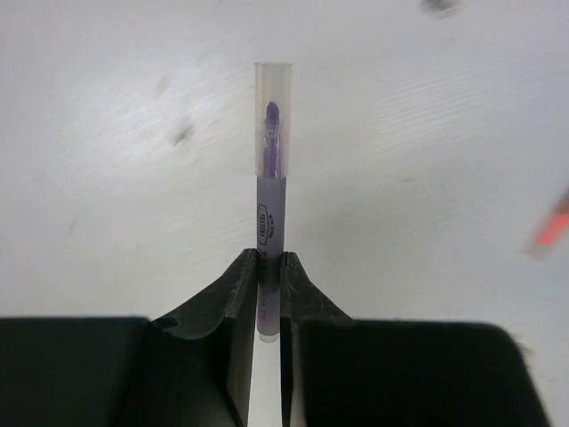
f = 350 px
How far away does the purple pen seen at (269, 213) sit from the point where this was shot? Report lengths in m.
The camera is 0.13 m from the purple pen seen at (269, 213).

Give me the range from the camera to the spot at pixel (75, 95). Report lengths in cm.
Roughly 24 cm from the viewpoint.

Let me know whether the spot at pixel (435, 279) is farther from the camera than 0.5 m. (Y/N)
N

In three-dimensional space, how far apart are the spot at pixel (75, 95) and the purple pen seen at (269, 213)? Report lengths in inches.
Around 8 in, point to point.

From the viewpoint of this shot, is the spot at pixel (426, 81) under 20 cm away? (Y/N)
N

